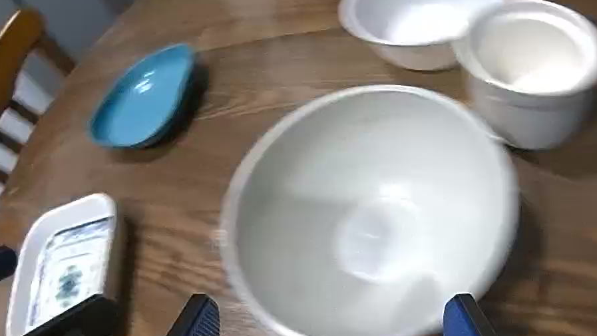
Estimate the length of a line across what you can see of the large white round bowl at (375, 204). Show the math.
Physical size ≈ 14.5 cm
Edges: (253, 313), (482, 123)
Size in the image = √((482 - 253)² + (313 - 123)²) = 298 px
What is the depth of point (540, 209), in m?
0.221
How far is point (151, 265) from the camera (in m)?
0.296
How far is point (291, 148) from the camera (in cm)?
23.7
